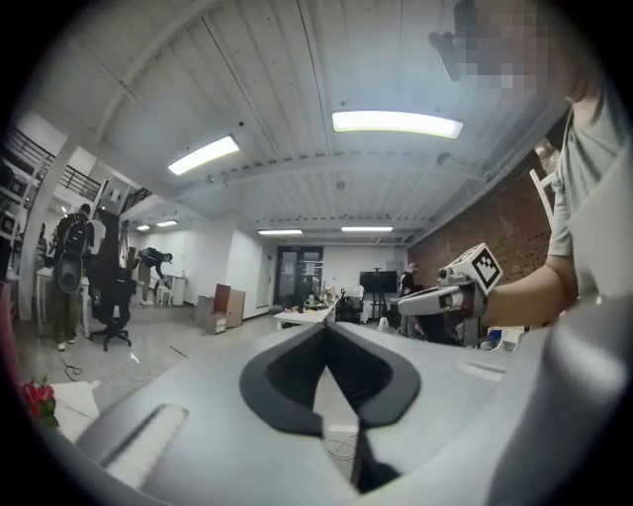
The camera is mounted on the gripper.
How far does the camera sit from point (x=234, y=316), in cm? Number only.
306.0
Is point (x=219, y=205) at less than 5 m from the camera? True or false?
true
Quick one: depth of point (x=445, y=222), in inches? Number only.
104.1
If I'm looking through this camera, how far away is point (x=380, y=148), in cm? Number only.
165.2
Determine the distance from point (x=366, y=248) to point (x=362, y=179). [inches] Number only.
114.7
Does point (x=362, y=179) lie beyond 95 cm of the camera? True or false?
true
